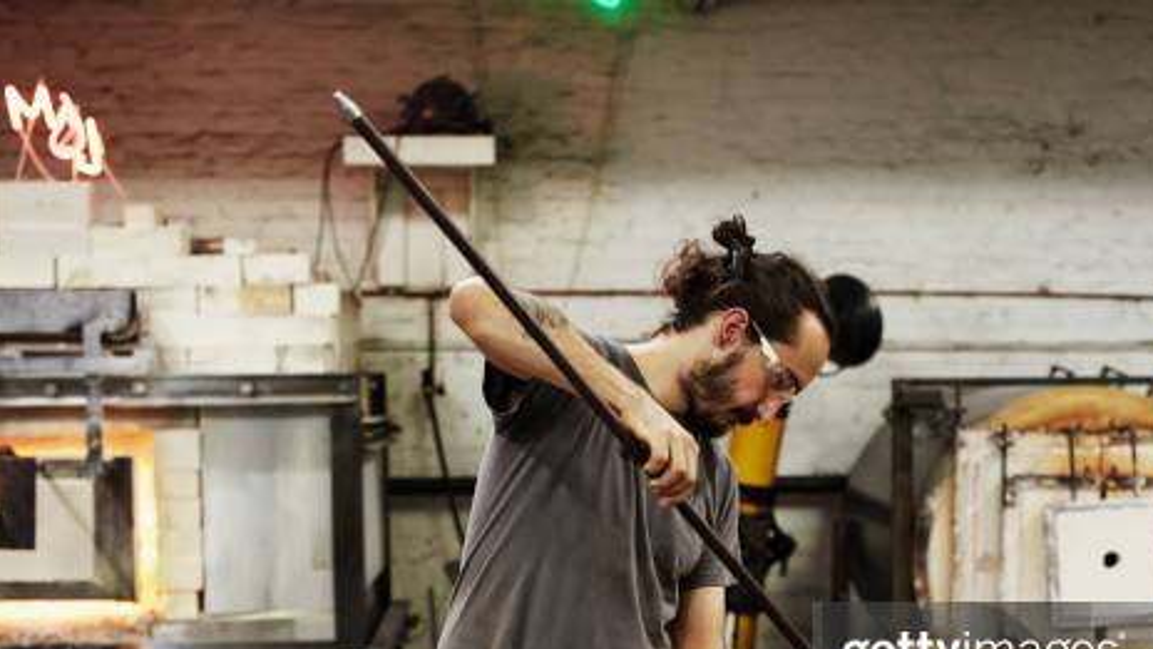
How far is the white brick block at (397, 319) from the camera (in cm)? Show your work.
Endpoints: (359, 322), (426, 322)
Physical size ~ 26.2 cm
Size in pixels = 426 - 359 = 67 px
Focal length ~ 1620 px
Depth = focal length * physical size / size in pixels = 1620 * 26.2 / 67 = 633.5 cm
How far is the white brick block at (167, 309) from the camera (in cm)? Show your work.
Endpoints: (139, 309), (197, 309)
Physical size ~ 18.5 cm
Size in pixels = 197 - 139 = 58 px
Depth = focal length * physical size / size in pixels = 1620 * 18.5 / 58 = 516.7 cm
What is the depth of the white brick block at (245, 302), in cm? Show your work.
Endpoints: (196, 300), (295, 300)
Physical size ~ 31.8 cm
Size in pixels = 295 - 196 = 99 px
Depth = focal length * physical size / size in pixels = 1620 * 31.8 / 99 = 520.4 cm
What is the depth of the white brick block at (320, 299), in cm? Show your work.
Endpoints: (294, 299), (341, 299)
Physical size ~ 15.4 cm
Size in pixels = 341 - 294 = 47 px
Depth = focal length * physical size / size in pixels = 1620 * 15.4 / 47 = 530.8 cm
